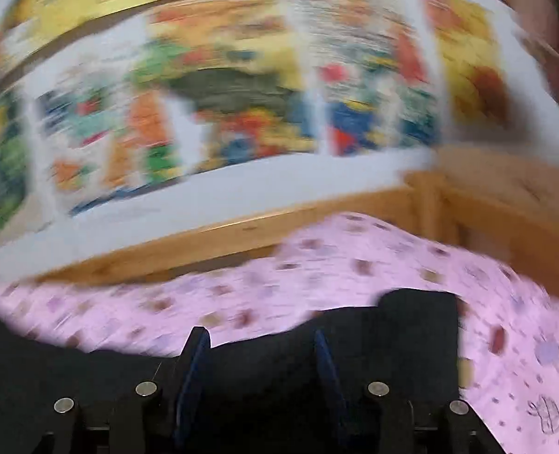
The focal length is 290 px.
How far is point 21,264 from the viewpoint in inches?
18.41

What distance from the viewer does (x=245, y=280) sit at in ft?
0.94

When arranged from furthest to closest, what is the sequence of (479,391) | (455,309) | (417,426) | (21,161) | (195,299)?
(21,161)
(195,299)
(455,309)
(479,391)
(417,426)

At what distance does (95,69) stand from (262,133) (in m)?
0.35

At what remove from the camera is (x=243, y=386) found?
11.2 cm

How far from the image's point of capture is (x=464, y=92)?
0.51m

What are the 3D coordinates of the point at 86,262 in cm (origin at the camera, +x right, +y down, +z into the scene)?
(-35.1, 5.5, 44.0)

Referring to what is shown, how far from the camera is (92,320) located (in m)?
0.24

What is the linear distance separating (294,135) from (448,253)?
1.160ft

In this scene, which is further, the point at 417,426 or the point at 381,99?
the point at 381,99

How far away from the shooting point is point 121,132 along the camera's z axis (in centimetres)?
45.1

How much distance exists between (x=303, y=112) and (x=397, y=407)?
0.50 m

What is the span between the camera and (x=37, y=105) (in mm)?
399

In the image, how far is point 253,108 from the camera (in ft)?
1.57

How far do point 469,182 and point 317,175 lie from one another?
0.900ft

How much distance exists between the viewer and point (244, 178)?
50.6cm

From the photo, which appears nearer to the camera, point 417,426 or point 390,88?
point 417,426

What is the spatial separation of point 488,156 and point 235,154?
42.7 centimetres

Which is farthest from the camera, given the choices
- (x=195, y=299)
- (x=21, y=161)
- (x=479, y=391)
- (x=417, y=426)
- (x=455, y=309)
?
(x=21, y=161)

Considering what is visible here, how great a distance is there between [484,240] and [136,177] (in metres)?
0.60

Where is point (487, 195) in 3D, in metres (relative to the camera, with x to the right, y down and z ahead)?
(0.321, -0.058, 0.362)

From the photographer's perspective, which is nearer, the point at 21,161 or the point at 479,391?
the point at 479,391

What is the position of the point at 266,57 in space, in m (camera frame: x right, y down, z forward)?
(-0.019, -0.305, 0.454)
